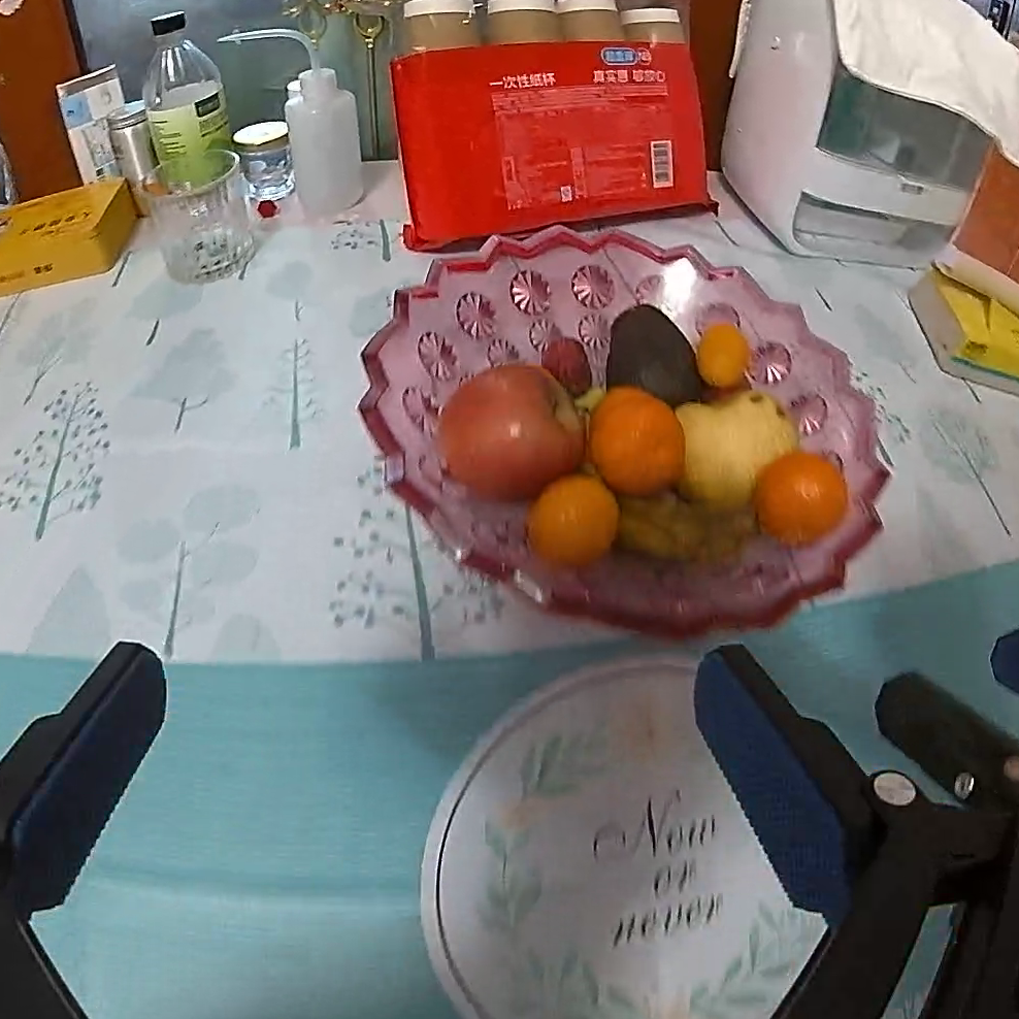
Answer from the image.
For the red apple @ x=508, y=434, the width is 6.5 cm.
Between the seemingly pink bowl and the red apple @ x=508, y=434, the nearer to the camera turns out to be the red apple.
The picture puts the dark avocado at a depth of 33.3 cm.
